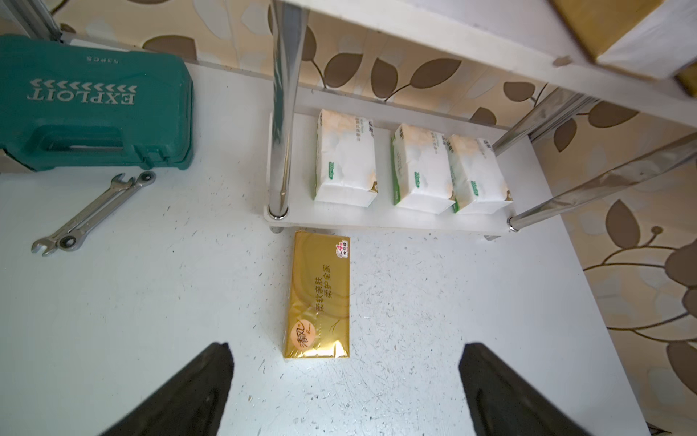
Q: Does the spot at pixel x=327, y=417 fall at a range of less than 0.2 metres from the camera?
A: no
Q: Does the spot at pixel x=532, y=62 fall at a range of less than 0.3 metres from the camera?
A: yes
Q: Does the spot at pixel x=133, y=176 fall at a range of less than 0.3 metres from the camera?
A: no
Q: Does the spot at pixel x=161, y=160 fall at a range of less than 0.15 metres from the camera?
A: no
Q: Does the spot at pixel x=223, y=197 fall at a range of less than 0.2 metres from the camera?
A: no
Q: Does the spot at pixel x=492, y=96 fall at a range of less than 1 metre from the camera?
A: yes
